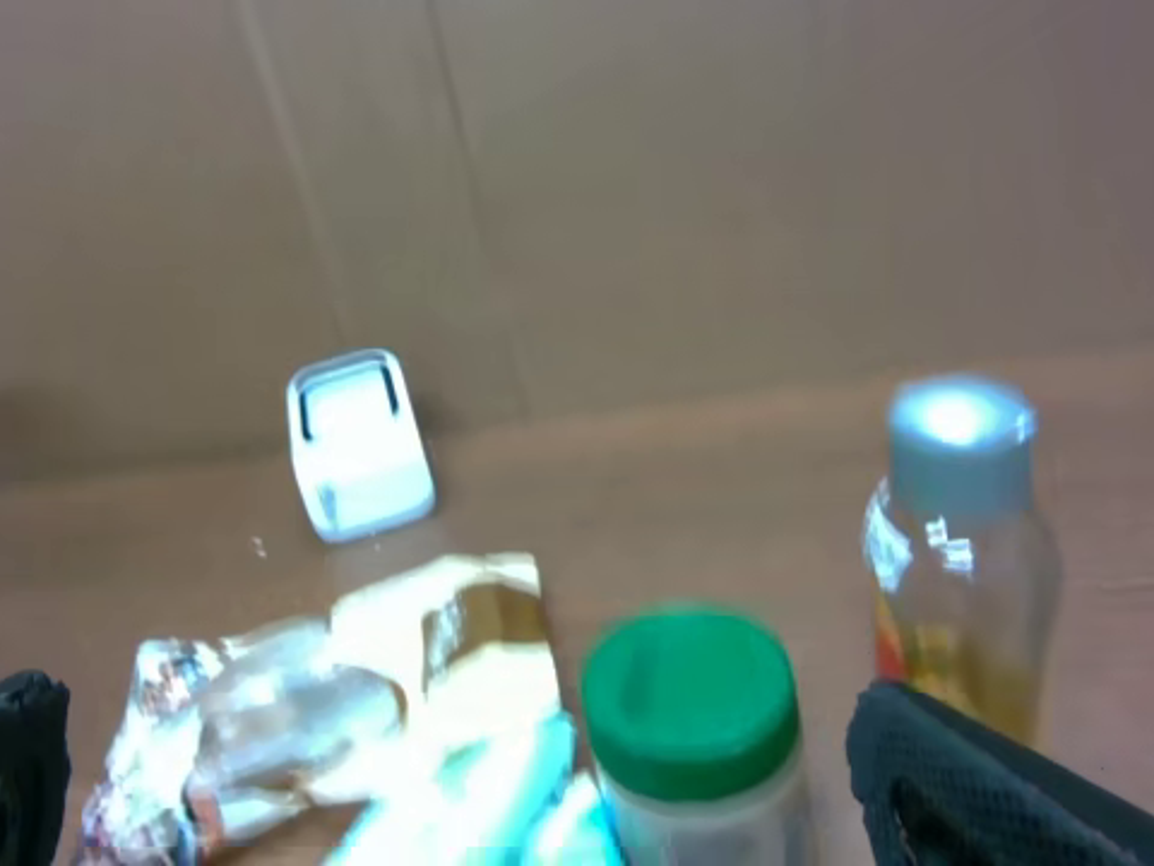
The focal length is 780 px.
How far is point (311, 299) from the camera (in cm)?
67.2
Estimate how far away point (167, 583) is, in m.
0.558
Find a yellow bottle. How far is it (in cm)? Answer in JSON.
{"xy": [960, 566], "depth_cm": 19.4}
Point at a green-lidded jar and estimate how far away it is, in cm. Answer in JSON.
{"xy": [683, 713], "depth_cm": 23.0}
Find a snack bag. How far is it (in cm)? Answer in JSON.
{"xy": [318, 698], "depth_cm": 35.7}
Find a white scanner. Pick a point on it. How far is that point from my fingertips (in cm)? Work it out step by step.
Where the fingertips would meet: at (477, 716), depth ≈ 9.5 cm
White scanner: at (359, 446), depth ≈ 54.3 cm
Forward = object depth − fingertip depth = 54.3 − 9.5 = 44.8 cm
Right of the fingertips ≈ -8.3 cm
Down from the fingertips ≈ -2.3 cm
Distance = √(forward² + right² + down²) = √(44.8² + (-8.3)² + (-2.3)²) = 45.6 cm
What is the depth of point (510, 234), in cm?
60.3
